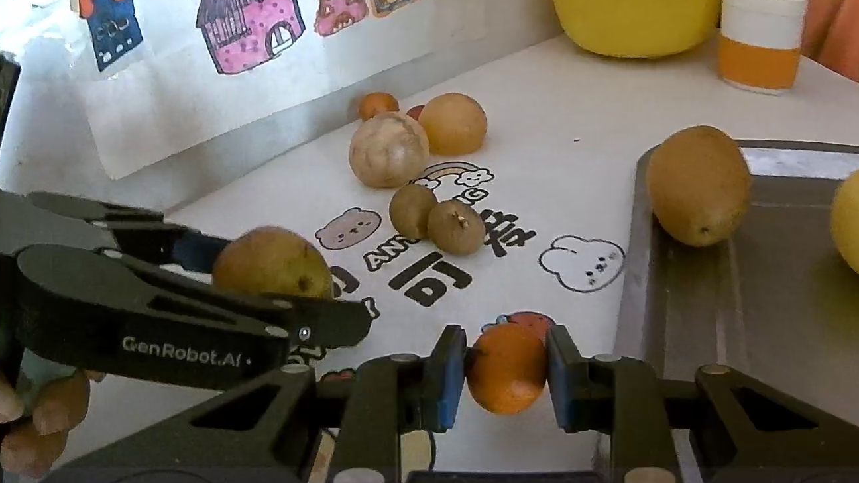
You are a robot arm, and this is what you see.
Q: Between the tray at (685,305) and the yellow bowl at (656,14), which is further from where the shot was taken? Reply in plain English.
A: As for the yellow bowl at (656,14) and the tray at (685,305), the farther away is the yellow bowl.
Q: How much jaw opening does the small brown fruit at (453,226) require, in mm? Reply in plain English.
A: The real-world width of the small brown fruit at (453,226) is close to 28 millimeters.
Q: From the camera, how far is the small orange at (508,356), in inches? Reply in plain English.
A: The estimated depth of the small orange at (508,356) from the camera is 5.0 inches.
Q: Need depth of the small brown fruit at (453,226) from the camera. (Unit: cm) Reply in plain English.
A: The camera is separated from the small brown fruit at (453,226) by 24.1 centimeters.
